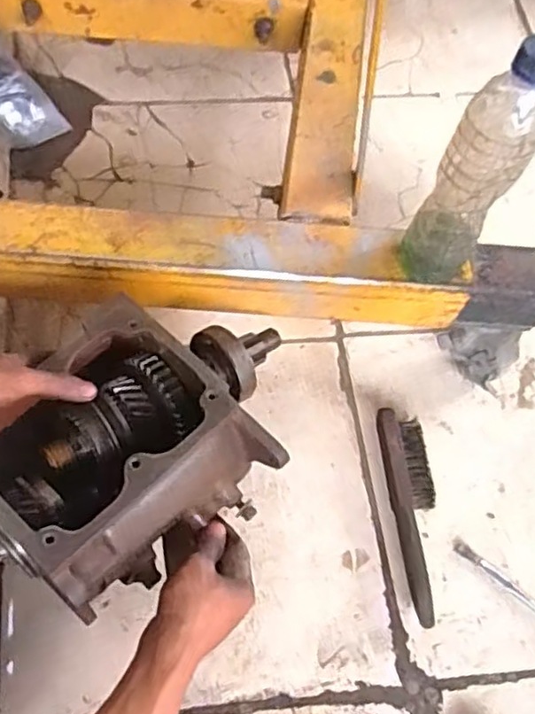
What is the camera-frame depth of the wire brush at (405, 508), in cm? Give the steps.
Edge pixels: (392, 408), (433, 627)
Actual span parallel to the image plane ≈ 24.2 cm
Span in the image = sqrt((433 - 392)^2 + (627 - 408)^2) = 223 px
Focal length ≈ 660 px
Depth = focal length * actual span / span in the image = 660 * 24.2 / 223 = 71.6 cm
